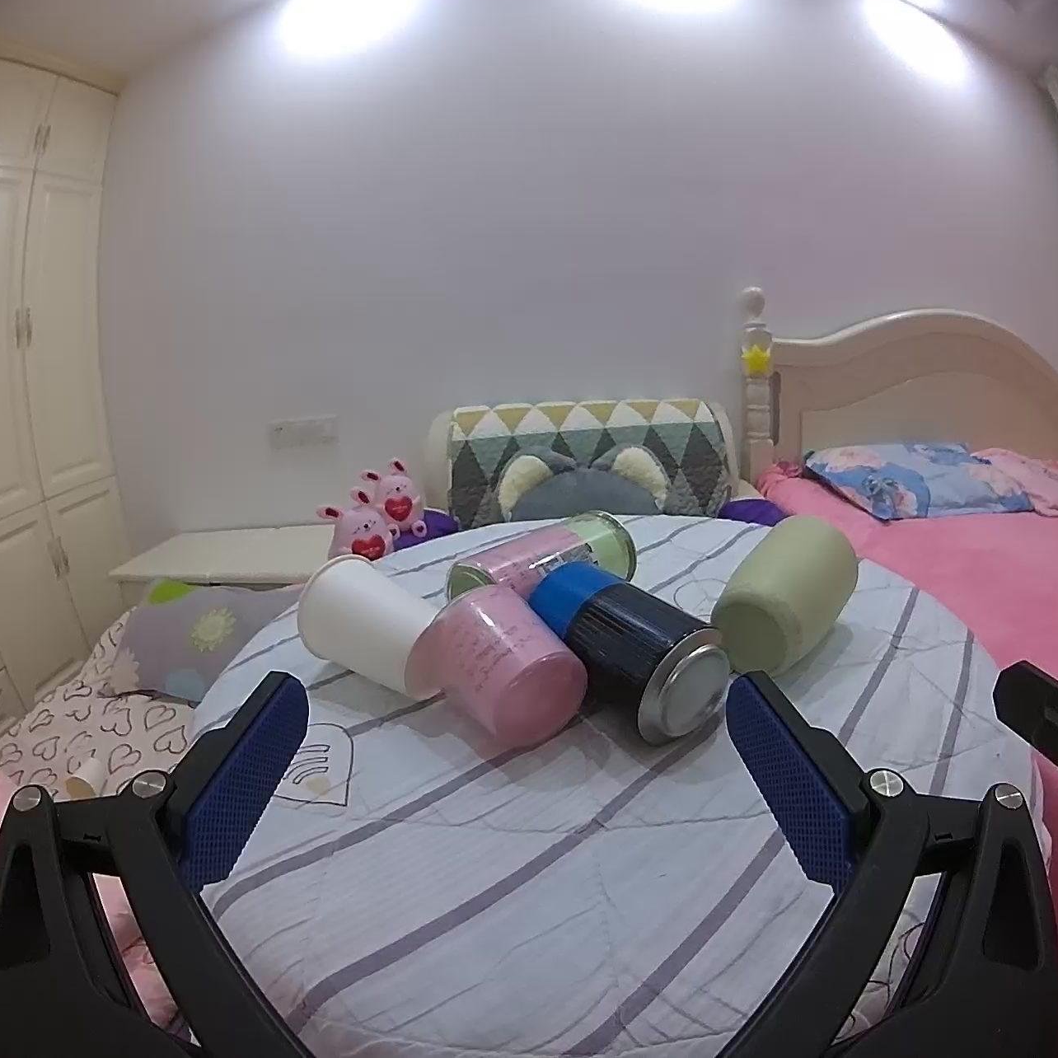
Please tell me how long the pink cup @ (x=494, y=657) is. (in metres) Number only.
0.085
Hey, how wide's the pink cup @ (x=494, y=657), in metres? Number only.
0.057
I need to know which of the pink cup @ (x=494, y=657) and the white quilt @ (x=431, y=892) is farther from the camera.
pink cup
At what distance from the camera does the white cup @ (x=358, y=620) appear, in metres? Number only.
0.269
